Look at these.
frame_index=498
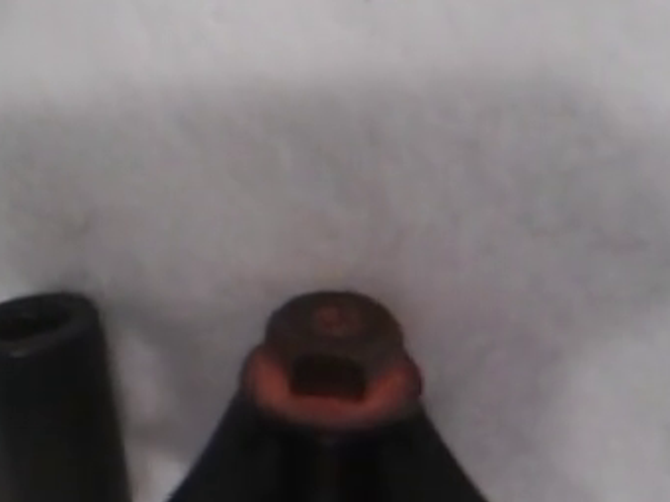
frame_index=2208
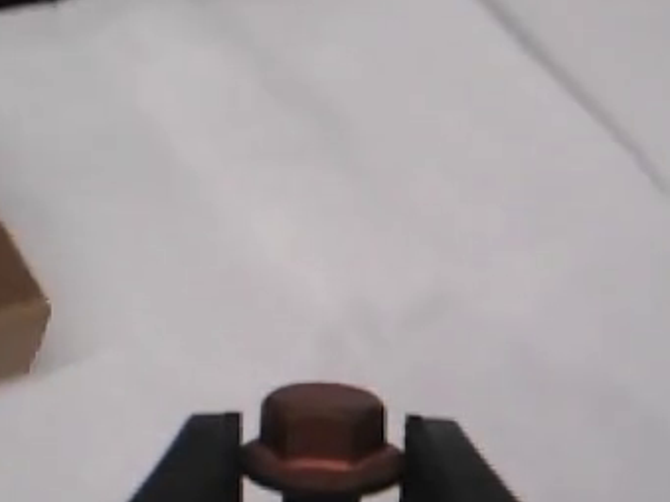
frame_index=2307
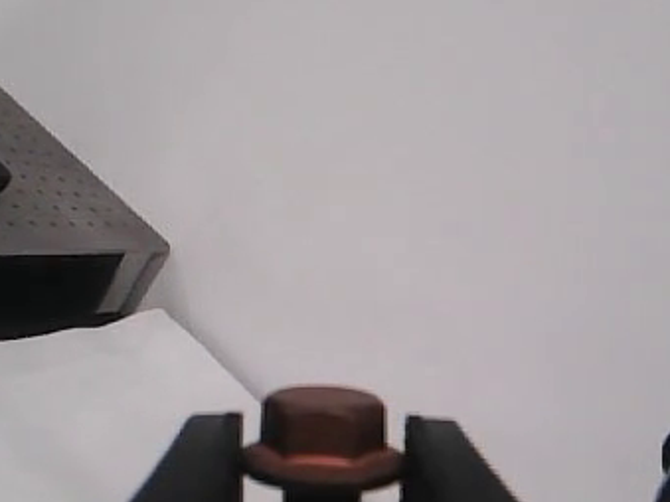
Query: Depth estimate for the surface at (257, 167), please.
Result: ~83.4 centimetres.
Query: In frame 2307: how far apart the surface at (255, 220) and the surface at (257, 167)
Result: ~4.6 centimetres.
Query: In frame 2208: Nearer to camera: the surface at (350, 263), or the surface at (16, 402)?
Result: The surface at (16, 402).
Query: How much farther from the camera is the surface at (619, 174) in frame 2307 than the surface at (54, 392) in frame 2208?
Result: 26.4 centimetres.
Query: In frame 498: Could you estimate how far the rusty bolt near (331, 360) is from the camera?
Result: ~10.2 centimetres.
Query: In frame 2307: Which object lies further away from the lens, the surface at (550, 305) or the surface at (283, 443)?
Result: The surface at (550, 305).
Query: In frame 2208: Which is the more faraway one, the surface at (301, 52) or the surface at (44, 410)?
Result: The surface at (301, 52).
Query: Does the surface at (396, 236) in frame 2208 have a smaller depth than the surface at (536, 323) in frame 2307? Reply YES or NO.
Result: YES.
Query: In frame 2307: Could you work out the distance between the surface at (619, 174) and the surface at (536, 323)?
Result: ~12.5 centimetres.
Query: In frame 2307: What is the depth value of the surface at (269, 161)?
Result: ~82.8 centimetres.
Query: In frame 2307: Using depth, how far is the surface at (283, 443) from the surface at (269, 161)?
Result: ~71.8 centimetres.
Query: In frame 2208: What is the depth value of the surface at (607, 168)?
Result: ~73.8 centimetres.
